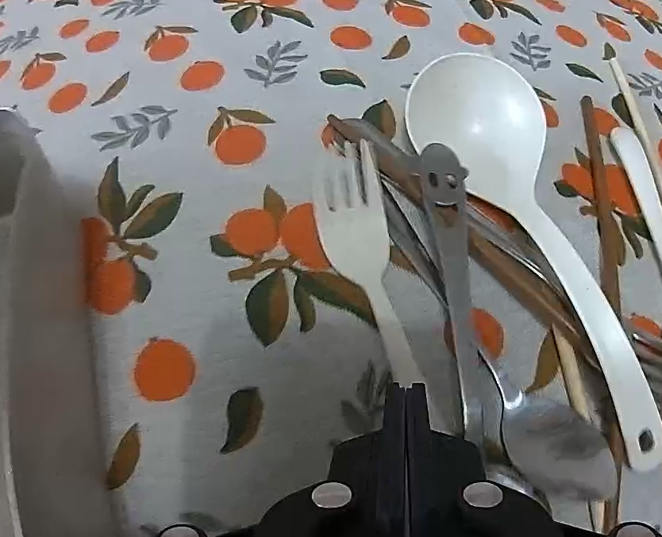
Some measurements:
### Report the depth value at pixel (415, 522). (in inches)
It's about 2.9 inches away.

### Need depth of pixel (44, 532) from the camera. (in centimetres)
Looks like 8.1 centimetres.

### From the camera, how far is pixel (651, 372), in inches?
Depth: 5.7 inches.

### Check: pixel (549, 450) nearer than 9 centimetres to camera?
no

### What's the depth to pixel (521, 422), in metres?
Roughly 0.140 metres from the viewpoint.

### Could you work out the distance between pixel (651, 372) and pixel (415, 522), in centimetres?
Around 12.3 centimetres.

